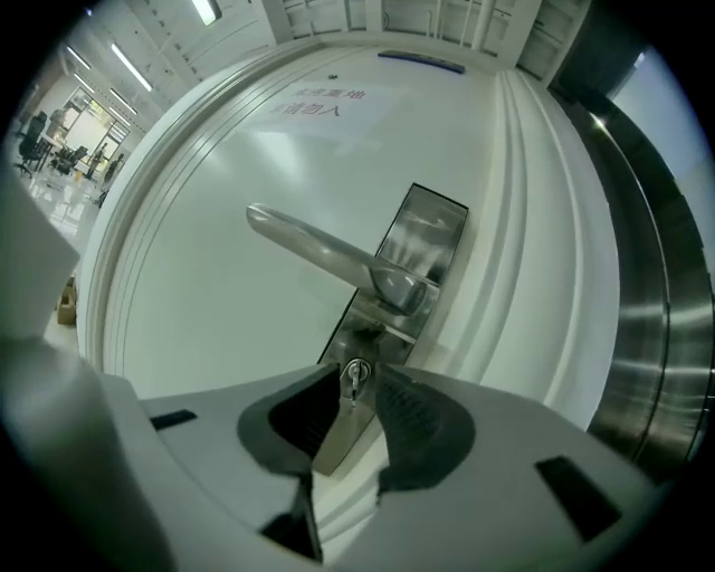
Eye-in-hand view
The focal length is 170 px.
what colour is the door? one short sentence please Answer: the door is white.
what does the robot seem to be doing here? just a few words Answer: using a key in a door lock
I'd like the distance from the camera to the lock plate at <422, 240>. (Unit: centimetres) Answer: about 15.1 centimeters
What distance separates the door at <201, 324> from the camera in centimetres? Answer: about 16.1 centimeters
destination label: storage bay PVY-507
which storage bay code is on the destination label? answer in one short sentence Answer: the storage bay code is PVY-507.
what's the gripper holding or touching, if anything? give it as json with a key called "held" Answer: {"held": "a key in the lock"}
